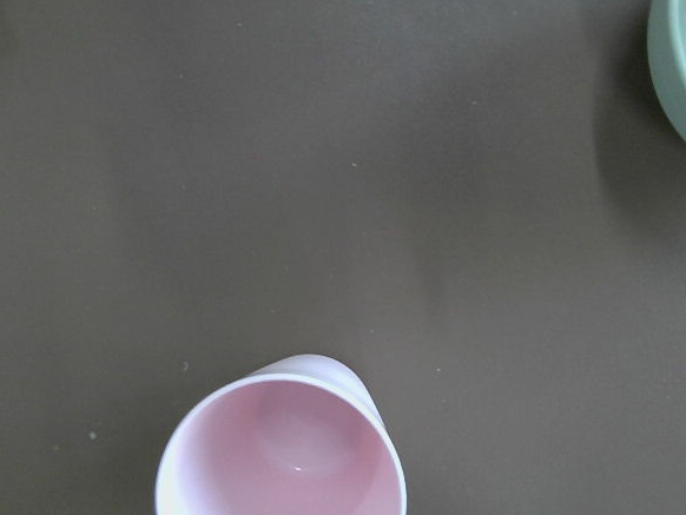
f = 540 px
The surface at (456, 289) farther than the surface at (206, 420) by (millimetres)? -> 50 millimeters
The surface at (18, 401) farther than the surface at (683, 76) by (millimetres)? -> 72 millimeters
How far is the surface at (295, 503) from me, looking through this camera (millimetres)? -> 223 millimeters
